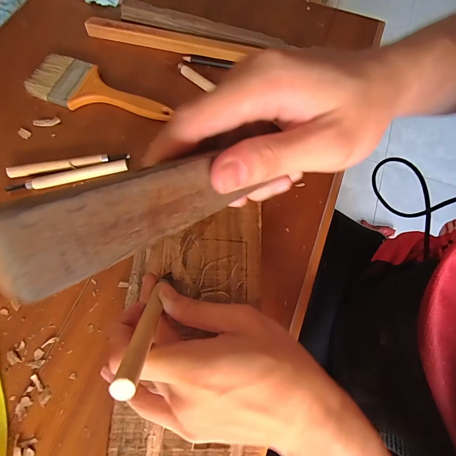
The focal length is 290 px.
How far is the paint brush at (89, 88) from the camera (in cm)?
35.6
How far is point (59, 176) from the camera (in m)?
0.312
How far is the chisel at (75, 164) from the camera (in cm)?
32.1
